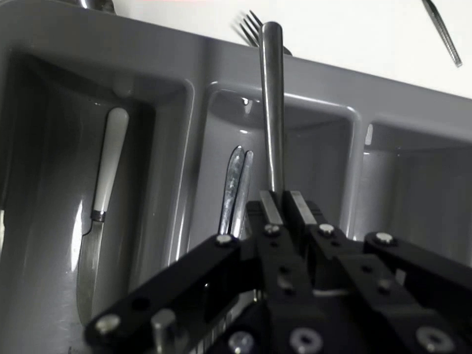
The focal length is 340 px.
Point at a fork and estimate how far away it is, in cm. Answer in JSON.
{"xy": [272, 99], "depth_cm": 17.3}
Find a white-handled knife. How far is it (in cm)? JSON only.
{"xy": [111, 147], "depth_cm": 30.4}
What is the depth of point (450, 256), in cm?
29.3
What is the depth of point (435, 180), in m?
0.31
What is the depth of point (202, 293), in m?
0.10
